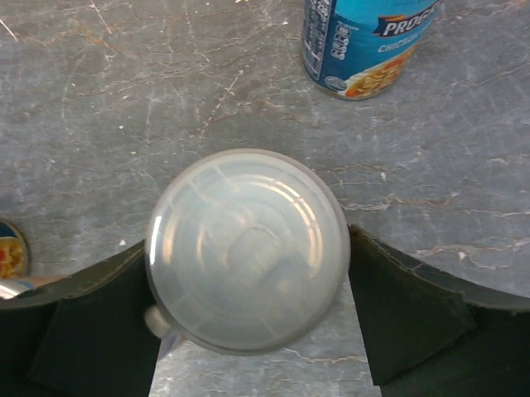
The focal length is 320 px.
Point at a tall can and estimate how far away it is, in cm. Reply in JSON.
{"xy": [359, 43], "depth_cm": 19.1}
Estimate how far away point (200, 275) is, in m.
0.10
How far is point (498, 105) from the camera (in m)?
0.25
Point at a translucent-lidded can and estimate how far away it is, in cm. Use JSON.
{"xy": [247, 244], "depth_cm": 10.3}
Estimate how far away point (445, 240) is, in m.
0.23
